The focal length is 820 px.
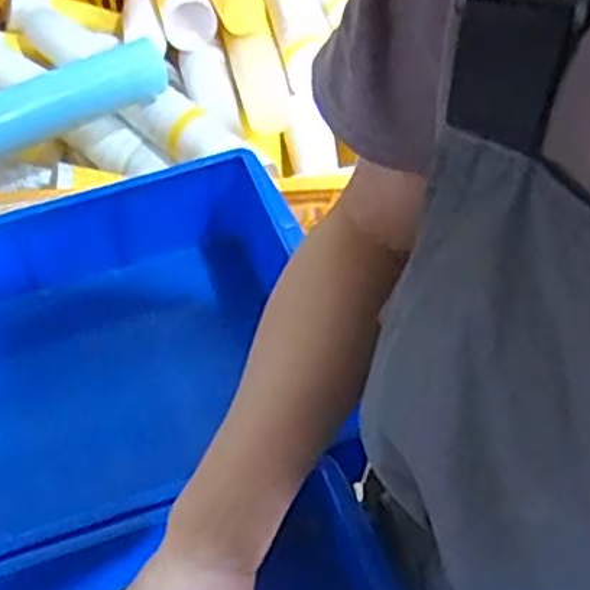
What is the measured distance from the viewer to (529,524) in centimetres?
28.7

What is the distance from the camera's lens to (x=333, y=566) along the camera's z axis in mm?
435

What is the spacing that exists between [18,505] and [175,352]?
178 mm

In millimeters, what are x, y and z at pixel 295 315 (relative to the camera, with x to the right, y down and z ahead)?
(0, 12, 450)

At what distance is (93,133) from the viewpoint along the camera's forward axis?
0.932m

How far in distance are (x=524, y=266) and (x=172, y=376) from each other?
45.1 cm

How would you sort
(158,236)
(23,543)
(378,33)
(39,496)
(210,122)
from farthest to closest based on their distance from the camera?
(210,122)
(158,236)
(39,496)
(23,543)
(378,33)

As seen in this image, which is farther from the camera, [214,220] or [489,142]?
[214,220]

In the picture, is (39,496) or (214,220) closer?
(39,496)

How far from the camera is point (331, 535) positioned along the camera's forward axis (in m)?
0.443

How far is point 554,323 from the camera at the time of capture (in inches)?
10.02

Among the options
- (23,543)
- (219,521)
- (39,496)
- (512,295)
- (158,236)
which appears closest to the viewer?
(512,295)

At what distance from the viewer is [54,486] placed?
620 mm

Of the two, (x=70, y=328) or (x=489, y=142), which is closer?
(x=489, y=142)

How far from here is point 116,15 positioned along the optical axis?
108.9 cm

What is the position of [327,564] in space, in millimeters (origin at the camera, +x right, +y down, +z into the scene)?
(17, 145, 436)

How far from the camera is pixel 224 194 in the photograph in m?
0.683

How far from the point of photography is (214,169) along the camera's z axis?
67.0 cm

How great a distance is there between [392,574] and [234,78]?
2.320 feet

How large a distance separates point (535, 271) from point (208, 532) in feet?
0.760

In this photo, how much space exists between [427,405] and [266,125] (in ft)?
2.349

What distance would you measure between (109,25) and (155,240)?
524mm

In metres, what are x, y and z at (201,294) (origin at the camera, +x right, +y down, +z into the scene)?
(-0.080, 0.000, 0.693)
